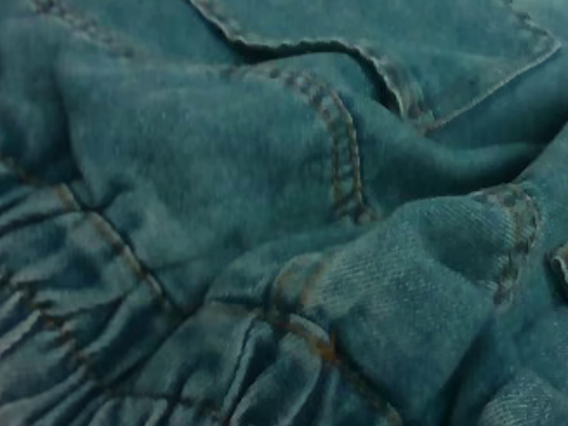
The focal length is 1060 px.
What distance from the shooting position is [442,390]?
239mm

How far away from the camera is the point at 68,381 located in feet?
0.729

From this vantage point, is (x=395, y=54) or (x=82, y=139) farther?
(x=395, y=54)

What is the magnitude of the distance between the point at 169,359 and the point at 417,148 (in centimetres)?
10.3

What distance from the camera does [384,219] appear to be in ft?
0.874

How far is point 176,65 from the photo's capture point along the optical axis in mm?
295

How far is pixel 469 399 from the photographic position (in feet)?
0.791

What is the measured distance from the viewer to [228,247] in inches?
9.94

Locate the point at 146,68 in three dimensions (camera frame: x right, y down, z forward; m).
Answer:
(-0.036, -0.038, 0.284)

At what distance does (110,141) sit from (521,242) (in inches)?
4.41

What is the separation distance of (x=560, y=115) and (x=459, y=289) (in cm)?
11.3

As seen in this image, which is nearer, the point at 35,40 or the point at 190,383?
the point at 190,383

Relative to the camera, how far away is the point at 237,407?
21.9 centimetres

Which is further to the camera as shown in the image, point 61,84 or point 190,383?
point 61,84

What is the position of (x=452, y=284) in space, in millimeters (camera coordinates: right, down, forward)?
(40, 17, 251)

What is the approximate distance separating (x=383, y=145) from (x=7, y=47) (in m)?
0.101

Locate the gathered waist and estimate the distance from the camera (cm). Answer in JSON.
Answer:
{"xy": [124, 378], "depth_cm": 22.7}

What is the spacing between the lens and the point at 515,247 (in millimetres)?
281
